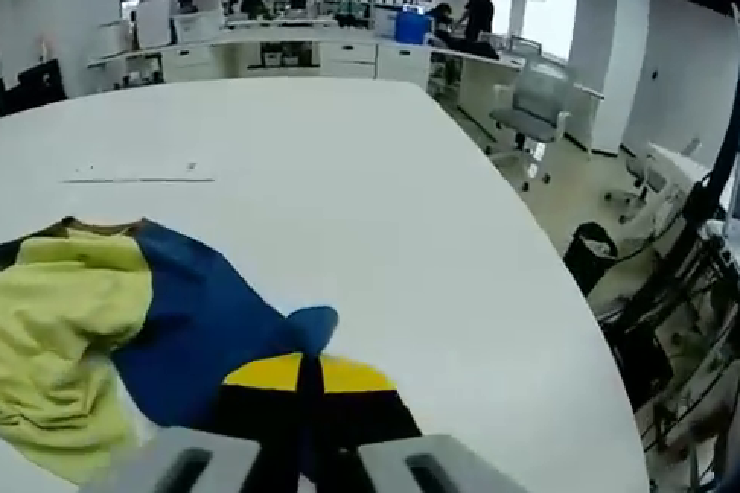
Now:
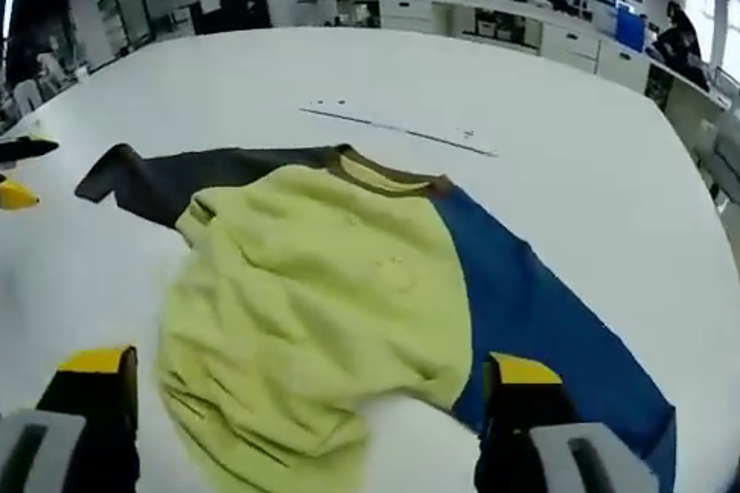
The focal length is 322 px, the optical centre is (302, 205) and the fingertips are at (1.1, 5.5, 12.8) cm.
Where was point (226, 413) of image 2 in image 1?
[28, 416]
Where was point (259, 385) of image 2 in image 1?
[35, 390]
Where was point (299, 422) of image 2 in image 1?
[63, 401]
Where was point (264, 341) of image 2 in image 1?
[26, 361]
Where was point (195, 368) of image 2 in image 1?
[2, 393]
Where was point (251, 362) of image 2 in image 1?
[28, 378]
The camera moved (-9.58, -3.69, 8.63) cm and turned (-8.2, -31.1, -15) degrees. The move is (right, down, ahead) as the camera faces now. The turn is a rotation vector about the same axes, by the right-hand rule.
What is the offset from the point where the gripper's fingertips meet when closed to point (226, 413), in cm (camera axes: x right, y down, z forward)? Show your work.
Match in image 1: (28, 416)
Lens distortion: too large to triangulate
Estimated depth ≈ 16.2 cm
Right of the camera ≈ -4.6 cm
Down from the camera ≈ 12.5 cm
Offset = (right, down, depth) − fingertips = (-4.6, 12.5, 16.2) − (1.1, 5.5, 12.8) = (-5.7, 7.0, 3.4) cm
Between the fingers? no
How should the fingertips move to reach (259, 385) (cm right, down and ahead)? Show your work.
Match in image 1: (35, 390)
Lens distortion: too large to triangulate
Estimated depth ≈ 17.8 cm
Right of the camera ≈ -2.7 cm
Down from the camera ≈ 11.2 cm
Offset = (right, down, depth) − fingertips = (-2.7, 11.2, 17.8) − (1.1, 5.5, 12.8) = (-3.8, 5.7, 5.0) cm
Between the fingers? no
